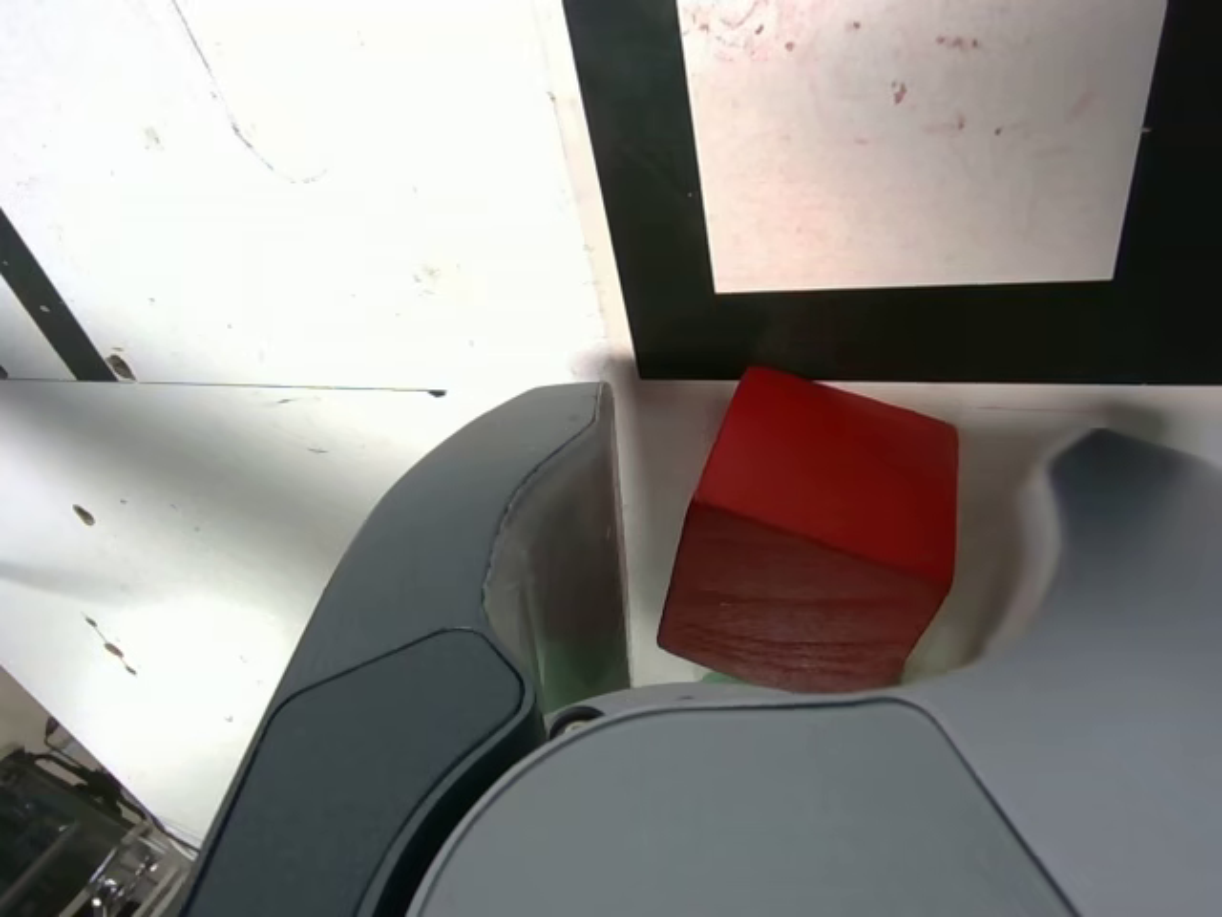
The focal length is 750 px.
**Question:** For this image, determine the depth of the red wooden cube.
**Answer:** 110mm

